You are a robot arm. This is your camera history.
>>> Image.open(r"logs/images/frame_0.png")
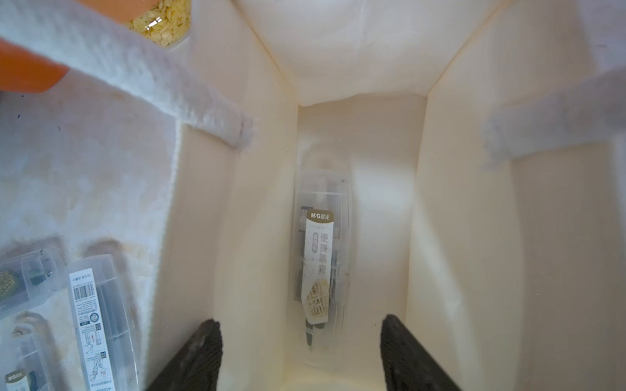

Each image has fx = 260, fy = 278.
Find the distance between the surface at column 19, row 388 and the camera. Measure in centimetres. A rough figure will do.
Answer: 22 cm.
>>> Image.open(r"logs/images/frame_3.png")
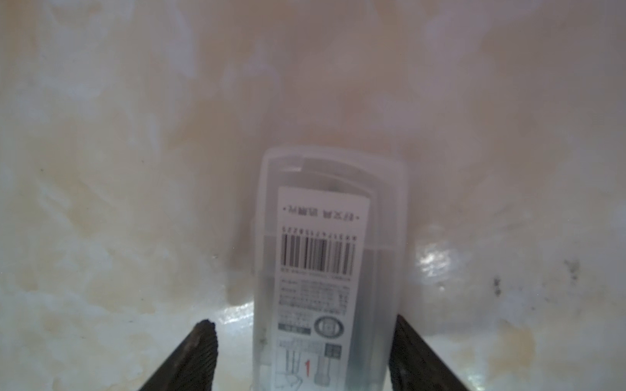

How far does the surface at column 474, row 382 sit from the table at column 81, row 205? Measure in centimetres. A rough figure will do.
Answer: 17 cm.
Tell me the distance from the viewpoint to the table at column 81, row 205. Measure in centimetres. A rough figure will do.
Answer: 10 cm.
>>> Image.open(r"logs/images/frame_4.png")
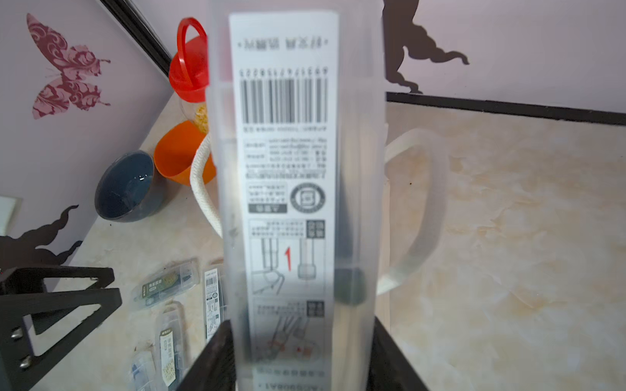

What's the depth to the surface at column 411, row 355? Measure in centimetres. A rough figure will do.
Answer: 35 cm.
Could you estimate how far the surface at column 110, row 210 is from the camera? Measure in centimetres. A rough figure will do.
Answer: 51 cm.
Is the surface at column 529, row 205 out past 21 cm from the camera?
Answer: Yep.
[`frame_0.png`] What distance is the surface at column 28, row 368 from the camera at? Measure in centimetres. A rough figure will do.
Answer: 22 cm.
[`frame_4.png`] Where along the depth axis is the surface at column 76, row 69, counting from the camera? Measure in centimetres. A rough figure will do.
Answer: 53 cm.
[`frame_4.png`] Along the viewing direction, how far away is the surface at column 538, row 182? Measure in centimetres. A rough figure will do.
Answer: 39 cm.
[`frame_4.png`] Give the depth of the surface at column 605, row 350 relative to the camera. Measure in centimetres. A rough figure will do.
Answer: 31 cm.
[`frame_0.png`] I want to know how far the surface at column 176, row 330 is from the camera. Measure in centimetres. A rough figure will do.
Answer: 8 cm.
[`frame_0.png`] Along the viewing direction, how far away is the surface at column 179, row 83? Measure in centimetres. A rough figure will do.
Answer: 7 cm.
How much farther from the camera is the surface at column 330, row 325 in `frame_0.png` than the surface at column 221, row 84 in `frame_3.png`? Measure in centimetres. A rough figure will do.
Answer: 12 cm.
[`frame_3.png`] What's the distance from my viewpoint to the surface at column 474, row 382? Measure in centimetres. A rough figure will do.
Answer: 11 cm.
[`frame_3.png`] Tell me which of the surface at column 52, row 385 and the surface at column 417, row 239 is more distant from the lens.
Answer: The surface at column 52, row 385.
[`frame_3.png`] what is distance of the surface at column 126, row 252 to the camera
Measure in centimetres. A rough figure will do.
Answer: 11 cm.
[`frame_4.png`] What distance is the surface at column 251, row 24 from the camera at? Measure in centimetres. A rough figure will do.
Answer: 6 cm.
